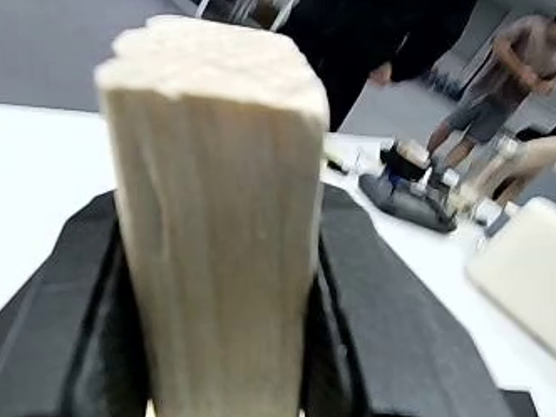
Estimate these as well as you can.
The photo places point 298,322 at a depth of 7 cm.
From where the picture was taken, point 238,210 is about 6 cm away.
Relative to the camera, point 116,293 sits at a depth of 6 cm.
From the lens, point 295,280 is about 7 cm away.
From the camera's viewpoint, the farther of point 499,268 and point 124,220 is point 499,268.
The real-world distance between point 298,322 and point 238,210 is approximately 2 cm.
